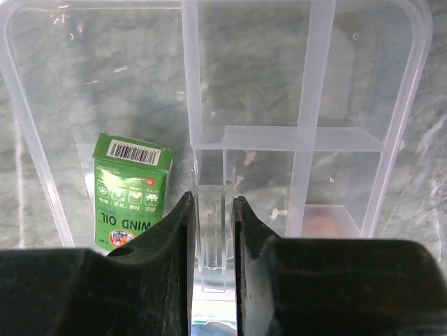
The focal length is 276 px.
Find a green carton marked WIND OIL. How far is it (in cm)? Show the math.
Pixel: (132, 189)
Edge pixels: (94, 189), (163, 203)
Size in pixels = √((163 - 94)² + (203 - 189)²) = 70 px
Actual size ≈ 3.3 cm
Distance from the camera = focal length · actual size / size in pixels = 276 · 3.3 / 70 = 13.0 cm
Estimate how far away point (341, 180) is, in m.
0.15
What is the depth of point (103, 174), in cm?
12.4
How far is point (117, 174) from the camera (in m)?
0.12
